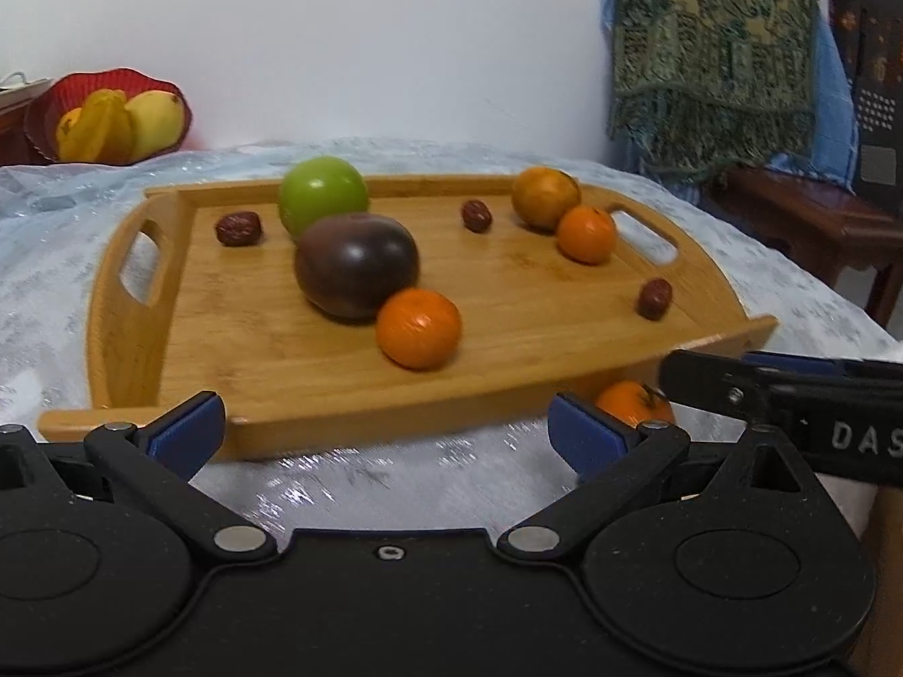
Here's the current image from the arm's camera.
Which wording, farther from or closer to, turns 'the brownish round fruit at pixel column 476, row 214 is ___ the lens than the orange at pixel column 419, row 326' into a correct statement?
A. closer to B. farther from
Answer:
B. farther from
If the aim is to nudge the brownish round fruit at pixel column 476, row 214 so it ends up further from the green apple at pixel column 319, row 188, should the gripper contact the brownish round fruit at pixel column 476, row 214 on its left or right side from the camera's perspective?
A. left B. right
Answer:
A. left
If you traced a finger across the picture starting from its right side, would it hit the brownish round fruit at pixel column 476, row 214 after the green apple at pixel column 319, row 188?
A. no B. yes
Answer:
A. no
